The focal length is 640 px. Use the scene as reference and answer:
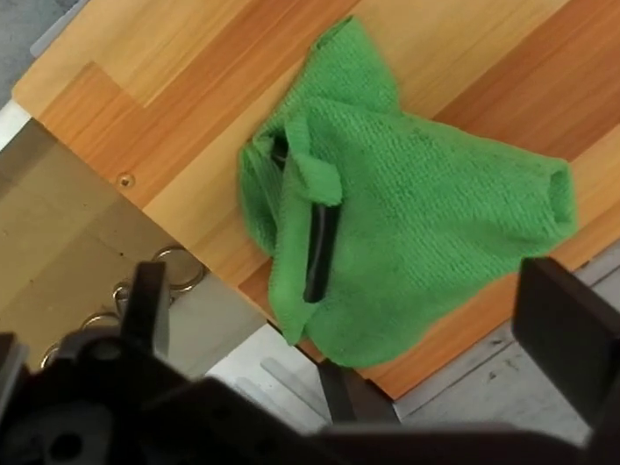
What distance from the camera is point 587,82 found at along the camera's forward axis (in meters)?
0.27

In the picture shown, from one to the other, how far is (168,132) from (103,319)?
190mm

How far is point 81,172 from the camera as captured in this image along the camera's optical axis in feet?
1.21

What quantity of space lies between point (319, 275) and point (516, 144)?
9.9cm

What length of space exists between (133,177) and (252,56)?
0.244 feet

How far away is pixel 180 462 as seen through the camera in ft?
0.29

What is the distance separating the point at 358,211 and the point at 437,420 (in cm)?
13.7

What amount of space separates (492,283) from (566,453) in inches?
8.88

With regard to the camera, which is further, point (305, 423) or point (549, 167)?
point (305, 423)

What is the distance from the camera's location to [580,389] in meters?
0.14

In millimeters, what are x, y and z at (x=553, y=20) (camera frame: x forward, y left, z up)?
(258, -93, 82)

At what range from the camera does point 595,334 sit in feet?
0.44

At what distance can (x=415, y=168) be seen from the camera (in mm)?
235

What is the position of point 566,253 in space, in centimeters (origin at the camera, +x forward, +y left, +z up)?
(30.9, -11.6, -1.0)

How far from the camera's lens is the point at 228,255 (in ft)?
0.96

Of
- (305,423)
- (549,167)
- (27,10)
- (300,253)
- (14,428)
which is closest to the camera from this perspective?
(14,428)

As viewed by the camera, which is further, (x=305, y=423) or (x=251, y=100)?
(x=305, y=423)

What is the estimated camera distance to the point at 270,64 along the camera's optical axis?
260 millimetres

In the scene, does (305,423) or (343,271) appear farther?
(305,423)

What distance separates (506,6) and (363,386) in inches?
7.52

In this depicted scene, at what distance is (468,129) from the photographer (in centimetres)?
27.4

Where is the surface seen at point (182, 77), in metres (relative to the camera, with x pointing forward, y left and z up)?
(0.260, 0.053, 0.064)

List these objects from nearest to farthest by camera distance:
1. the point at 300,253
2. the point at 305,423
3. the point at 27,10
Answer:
1. the point at 300,253
2. the point at 305,423
3. the point at 27,10
